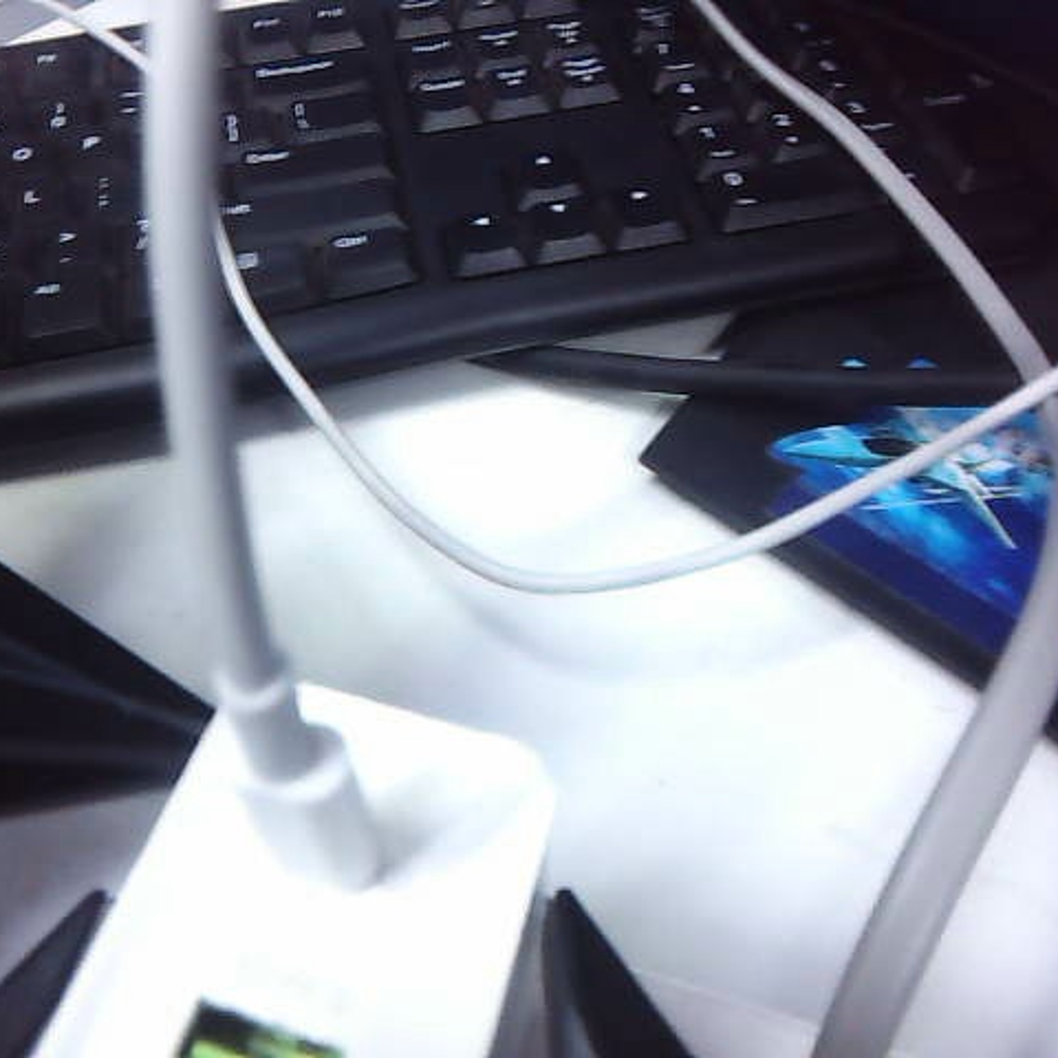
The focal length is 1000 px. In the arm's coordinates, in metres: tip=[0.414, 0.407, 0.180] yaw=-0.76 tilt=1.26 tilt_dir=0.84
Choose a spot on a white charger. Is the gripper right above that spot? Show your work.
White charger: at (349, 929)
Spot straight below the gripper: (331, 916)
Error right in the picture: about 0.004 m
Error up in the picture: about -0.006 m
Picture right, in the arm's axes = (cos(yaw), sin(yaw)) = (cos(-0.76), sin(-0.76)) = (0.725, -0.689)
Picture up, in the arm's axes = (-sin(yaw), cos(yaw)) = (0.689, 0.725)
Move = error right * picture right + error up * picture up = 0.004 * (0.725, -0.689) + (-0.006) * (0.689, 0.725) = (-0.001, -0.007) m
Target = tip + move = (0.414, 0.407) + (-0.001, -0.007) = (0.413, 0.400) m
Length of the move = sqrt((-0.001)^2 + (-0.007)^2) = 0.007 m
Lined up (within 0.02 m)? 0.007 < 0.02, so yes
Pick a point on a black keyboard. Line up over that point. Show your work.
Black keyboard: at (371, 179)
Spot straight below the gripper: (331, 916)
Error right in the picture: about -0.012 m, ignoring height (the point only appears right of the landing spot because of the viewpoint)
Error up in the picture: about 0.196 m
Picture right, in the arm's axes = (cos(yaw), sin(yaw)) = (cos(-0.76), sin(-0.76)) = (0.725, -0.689)
Picture up, in the arm's axes = (-sin(yaw), cos(yaw)) = (0.689, 0.725)
Move = error right * picture right + error up * picture up = -0.012 * (0.725, -0.689) + 0.196 * (0.689, 0.725) = (0.126, 0.150) m
Target = tip + move = (0.414, 0.407) + (0.126, 0.150) = (0.540, 0.557) m
Length of the move = sqrt(0.126^2 + 0.150^2) = 0.196 m
Lined up already (within 0.02 m)? 0.196 >= 0.02, so no
